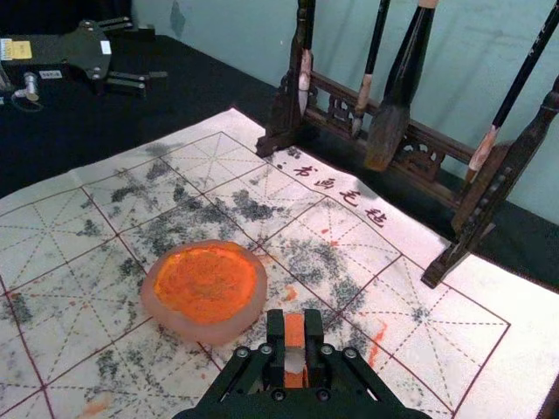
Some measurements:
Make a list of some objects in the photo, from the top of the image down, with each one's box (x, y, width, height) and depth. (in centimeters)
- calligraphy brush: [365, 0, 74, 171]; 29.4 cm
- calligraphy brush: [466, 0, 93, 185]; 25.9 cm
- calligraphy brush: [352, 0, 38, 137]; 32.1 cm
- dark wooden brush rack: [257, 0, 302, 288]; 31.9 cm
- calligraphy brush: [299, 0, 16, 117]; 36.2 cm
- white calligraphy mat: [0, 110, 559, 309]; 32.5 cm
- orange paint dish: [141, 240, 126, 104]; 27.5 cm

